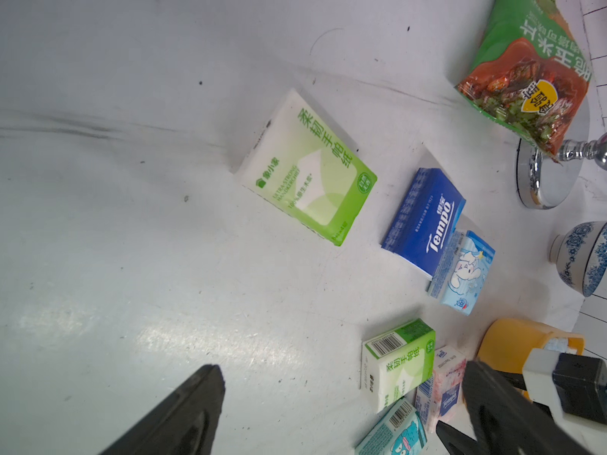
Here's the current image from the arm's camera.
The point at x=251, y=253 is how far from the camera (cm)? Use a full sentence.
Measured from the camera, the point at x=251, y=253 is 16.9 cm away.
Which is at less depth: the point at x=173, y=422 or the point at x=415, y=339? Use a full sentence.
Comparing how far the point at x=173, y=422 and the point at x=415, y=339 are from the camera, the nearer is the point at x=173, y=422.
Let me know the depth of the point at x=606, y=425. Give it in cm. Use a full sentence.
The range from the camera to the point at x=606, y=425 is 16.3 cm.
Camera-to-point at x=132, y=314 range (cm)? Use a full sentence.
The image puts the point at x=132, y=314 at a depth of 14.9 cm.
